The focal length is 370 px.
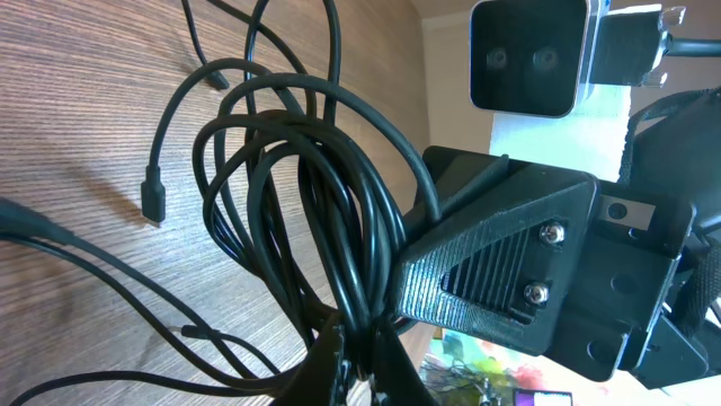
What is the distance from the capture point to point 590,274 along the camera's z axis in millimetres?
134

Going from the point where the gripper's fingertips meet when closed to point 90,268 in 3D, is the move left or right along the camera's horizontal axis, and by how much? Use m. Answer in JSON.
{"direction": "left", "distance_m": 0.131}

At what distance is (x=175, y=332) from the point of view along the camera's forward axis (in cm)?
22.0

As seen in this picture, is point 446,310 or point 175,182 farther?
point 175,182

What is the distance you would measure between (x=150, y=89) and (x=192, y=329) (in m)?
0.148

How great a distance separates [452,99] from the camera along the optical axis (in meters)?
0.885

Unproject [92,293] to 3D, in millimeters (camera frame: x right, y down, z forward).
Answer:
(-131, 44, 177)

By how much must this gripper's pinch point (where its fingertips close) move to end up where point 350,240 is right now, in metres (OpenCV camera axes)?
(-0.002, -0.024, -0.001)

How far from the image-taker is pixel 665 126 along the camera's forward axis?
175mm

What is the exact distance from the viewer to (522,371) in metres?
2.205

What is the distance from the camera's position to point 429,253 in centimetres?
9.6

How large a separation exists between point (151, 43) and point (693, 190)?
29.2 centimetres

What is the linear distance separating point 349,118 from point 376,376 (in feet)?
1.418

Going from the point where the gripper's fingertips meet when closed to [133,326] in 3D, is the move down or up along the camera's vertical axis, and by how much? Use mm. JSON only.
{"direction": "down", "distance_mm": 32}

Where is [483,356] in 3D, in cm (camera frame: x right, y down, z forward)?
(75.8, 94.5, 225.3)

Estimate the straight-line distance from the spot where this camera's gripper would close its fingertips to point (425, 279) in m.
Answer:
0.023

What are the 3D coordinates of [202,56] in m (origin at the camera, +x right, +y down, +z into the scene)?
(-0.107, -0.099, 0.244)

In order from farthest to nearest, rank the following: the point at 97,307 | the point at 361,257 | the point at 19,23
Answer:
the point at 97,307 → the point at 19,23 → the point at 361,257

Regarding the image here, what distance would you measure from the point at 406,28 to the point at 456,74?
196 millimetres

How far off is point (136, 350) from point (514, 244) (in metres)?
0.200

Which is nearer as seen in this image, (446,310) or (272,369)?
(446,310)

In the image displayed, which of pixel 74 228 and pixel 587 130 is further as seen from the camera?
pixel 74 228

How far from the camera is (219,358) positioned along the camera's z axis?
251mm

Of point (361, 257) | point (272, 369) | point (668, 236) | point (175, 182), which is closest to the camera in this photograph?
point (361, 257)

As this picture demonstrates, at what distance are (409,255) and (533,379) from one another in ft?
8.390

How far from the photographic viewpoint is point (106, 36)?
18.8 cm

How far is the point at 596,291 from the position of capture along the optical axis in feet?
0.434
